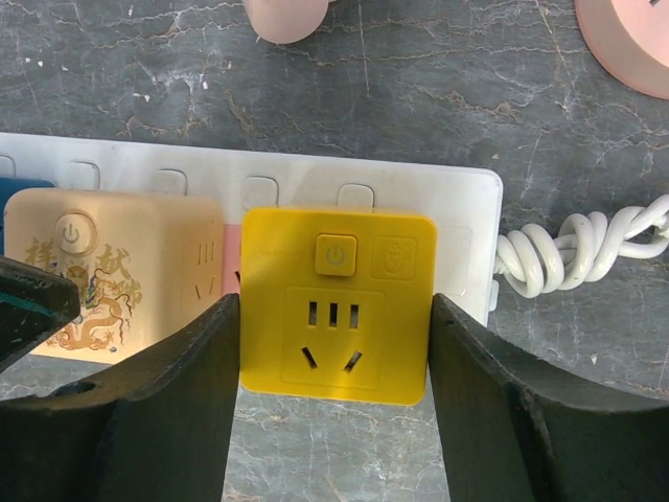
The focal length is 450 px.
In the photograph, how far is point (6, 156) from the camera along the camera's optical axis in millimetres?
210

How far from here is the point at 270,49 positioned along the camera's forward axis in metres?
0.22

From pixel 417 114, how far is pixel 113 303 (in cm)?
15.5

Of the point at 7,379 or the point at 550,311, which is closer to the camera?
the point at 550,311

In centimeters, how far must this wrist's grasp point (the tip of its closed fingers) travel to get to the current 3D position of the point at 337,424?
11.2

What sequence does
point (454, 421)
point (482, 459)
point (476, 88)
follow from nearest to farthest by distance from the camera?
point (482, 459), point (454, 421), point (476, 88)

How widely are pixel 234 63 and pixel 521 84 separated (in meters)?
0.14

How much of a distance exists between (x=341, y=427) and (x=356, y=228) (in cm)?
14.0

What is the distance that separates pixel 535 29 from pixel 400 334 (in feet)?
0.54

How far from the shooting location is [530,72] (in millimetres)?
209

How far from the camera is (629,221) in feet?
0.62

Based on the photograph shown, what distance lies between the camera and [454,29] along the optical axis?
211 millimetres

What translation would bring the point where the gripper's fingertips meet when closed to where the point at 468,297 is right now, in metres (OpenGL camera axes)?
(0.057, -0.002, -0.042)

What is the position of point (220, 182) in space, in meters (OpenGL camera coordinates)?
(-0.050, 0.030, -0.199)

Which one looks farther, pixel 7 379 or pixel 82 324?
pixel 7 379

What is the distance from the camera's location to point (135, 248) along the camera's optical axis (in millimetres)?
143

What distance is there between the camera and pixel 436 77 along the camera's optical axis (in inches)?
8.43

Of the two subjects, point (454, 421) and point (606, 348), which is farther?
point (606, 348)

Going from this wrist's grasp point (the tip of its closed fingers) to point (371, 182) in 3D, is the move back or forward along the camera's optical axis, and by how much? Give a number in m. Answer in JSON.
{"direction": "forward", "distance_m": 0.042}

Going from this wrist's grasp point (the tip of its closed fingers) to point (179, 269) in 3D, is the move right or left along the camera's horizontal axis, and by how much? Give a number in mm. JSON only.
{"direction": "left", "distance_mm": 53}

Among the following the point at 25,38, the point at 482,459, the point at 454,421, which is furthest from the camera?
the point at 25,38

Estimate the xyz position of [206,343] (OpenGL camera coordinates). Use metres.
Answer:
(-0.030, -0.021, -0.105)

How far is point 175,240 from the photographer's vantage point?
14.9cm

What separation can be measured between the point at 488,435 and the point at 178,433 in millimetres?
60

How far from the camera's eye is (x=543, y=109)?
0.21 metres

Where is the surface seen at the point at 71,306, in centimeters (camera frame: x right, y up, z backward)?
(-8.0, -1.7, -13.8)

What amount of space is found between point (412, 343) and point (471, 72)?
0.465ft
